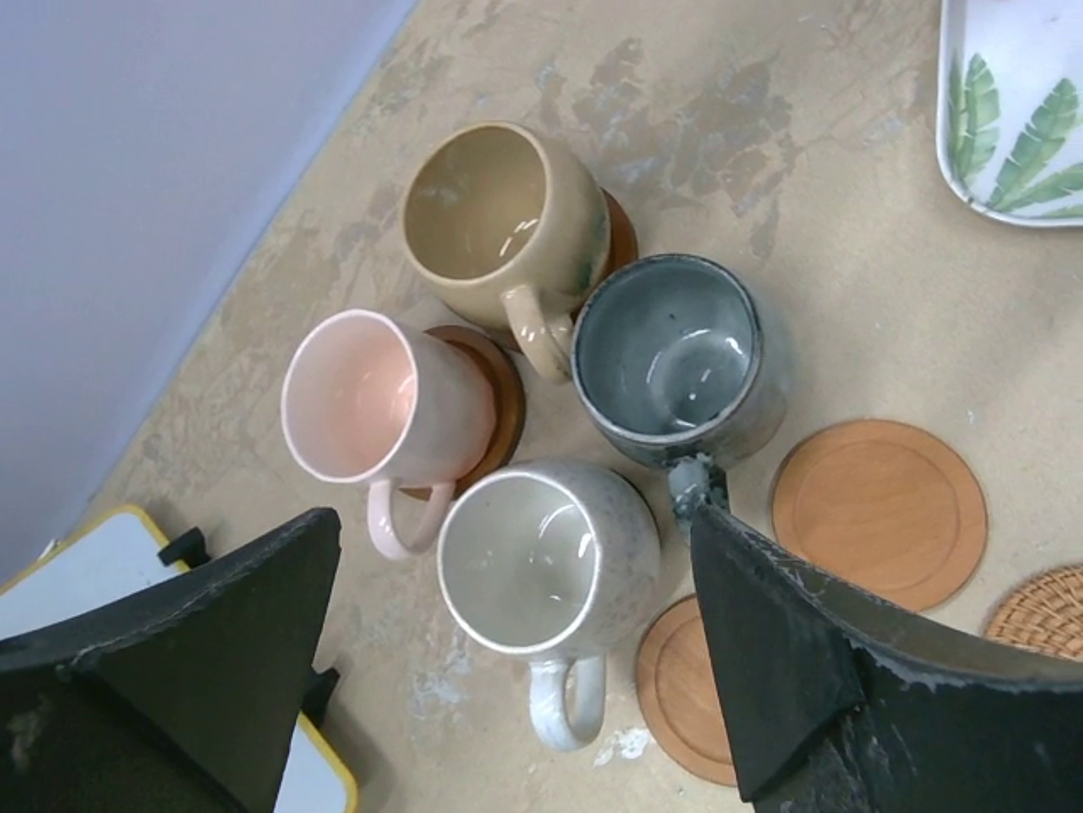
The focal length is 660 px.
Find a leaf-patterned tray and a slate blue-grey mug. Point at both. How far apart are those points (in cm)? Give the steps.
Leaf-patterned tray: at (1009, 117), depth ≈ 30.5 cm
Slate blue-grey mug: at (682, 359), depth ≈ 34.2 cm
Gap in the image plane ≈ 18.4 cm
Depth gap = 34.2 − 30.5 = 3.7 cm
Distance = √(gap in the image plane² + depth gap²) = √(18.4² + 3.7²) = 18.8 cm
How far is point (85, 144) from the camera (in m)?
0.422
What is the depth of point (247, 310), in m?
0.510
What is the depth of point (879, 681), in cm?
6.6
